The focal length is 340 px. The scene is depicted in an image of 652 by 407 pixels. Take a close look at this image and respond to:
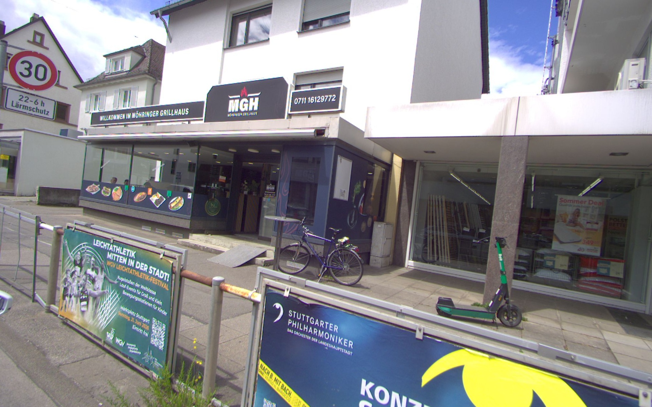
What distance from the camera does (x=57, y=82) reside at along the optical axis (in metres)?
5.29

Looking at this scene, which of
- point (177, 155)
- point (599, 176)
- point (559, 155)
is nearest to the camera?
point (559, 155)

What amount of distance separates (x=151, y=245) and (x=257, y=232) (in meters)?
3.63

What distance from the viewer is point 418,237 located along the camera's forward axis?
953cm

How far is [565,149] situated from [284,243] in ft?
18.5

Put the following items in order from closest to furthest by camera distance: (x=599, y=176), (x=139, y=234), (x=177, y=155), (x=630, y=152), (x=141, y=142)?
(x=630, y=152) < (x=599, y=176) < (x=139, y=234) < (x=141, y=142) < (x=177, y=155)

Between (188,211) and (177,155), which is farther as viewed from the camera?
(177,155)

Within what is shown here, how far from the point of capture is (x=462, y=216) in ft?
32.9

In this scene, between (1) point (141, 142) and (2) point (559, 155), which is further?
(1) point (141, 142)

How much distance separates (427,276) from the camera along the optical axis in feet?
26.9

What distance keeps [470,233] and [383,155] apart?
291cm

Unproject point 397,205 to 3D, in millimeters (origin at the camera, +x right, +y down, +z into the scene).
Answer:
(1892, -180, 9083)

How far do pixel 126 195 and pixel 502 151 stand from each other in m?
10.8

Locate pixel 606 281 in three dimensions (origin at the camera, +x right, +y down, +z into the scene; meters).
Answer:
(5.95, 1.41, 7.14)

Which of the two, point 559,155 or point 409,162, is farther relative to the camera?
point 409,162

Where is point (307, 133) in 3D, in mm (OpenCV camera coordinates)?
(-406, -1518, 6659)

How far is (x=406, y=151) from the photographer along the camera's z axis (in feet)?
26.2

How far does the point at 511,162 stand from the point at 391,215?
155 inches

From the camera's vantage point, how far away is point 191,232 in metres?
9.16

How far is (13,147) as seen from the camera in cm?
1566

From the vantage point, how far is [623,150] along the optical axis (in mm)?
5665

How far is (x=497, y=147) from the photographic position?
21.2 ft

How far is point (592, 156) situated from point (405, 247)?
440 cm
